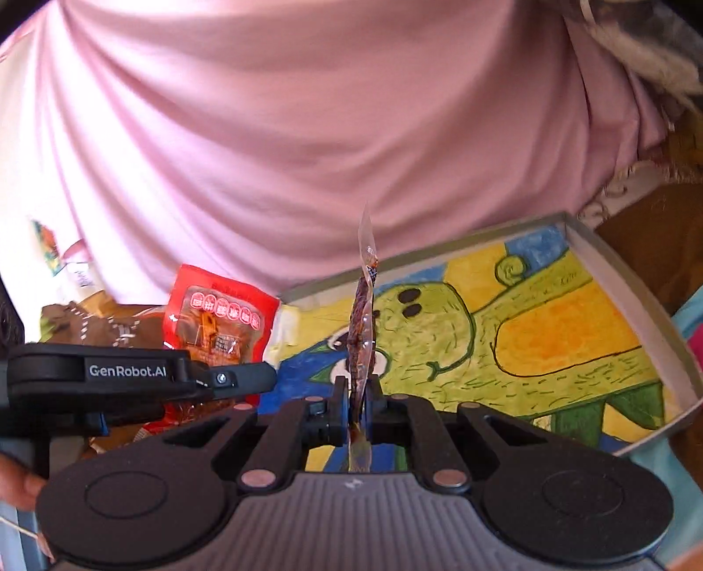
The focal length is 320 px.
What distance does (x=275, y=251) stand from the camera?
1.271 ft

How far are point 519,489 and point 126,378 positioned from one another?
134mm

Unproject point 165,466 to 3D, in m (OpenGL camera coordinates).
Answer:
(-0.039, -0.034, -0.053)

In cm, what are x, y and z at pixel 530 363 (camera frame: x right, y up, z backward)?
(12.8, -4.3, -21.0)

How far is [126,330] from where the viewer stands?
0.33 m

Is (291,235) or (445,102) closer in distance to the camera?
(445,102)

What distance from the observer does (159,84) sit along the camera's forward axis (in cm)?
31.8

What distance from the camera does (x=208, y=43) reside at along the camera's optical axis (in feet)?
0.95

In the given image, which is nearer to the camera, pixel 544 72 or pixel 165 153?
pixel 544 72

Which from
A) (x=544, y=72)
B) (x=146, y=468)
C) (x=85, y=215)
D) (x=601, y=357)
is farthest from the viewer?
(x=85, y=215)

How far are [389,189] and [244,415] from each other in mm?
304

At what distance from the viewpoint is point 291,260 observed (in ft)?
1.27

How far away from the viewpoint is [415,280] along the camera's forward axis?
1.120ft

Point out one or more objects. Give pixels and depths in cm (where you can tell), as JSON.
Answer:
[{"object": "clear packet", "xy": [363, 325]}, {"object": "tray", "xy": [564, 312], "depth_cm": 22.9}]

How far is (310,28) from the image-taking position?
0.923ft

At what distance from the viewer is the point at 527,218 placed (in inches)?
11.69

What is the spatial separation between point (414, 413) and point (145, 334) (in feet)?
1.16

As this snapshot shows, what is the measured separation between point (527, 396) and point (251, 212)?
0.34 metres
